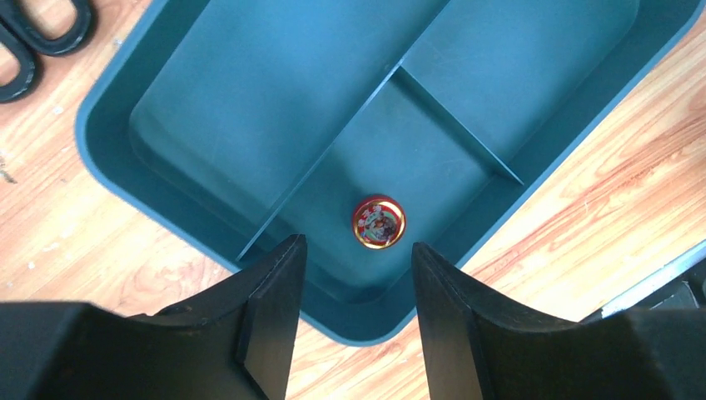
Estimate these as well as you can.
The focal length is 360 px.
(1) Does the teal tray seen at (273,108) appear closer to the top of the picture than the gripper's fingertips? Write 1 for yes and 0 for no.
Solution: 1.
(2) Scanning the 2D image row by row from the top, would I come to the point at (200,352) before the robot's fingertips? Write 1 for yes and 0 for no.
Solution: 0.
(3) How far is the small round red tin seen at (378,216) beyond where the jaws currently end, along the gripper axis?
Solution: 2.2 cm from the fingertips.
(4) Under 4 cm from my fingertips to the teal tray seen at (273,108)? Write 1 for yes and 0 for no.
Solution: 0
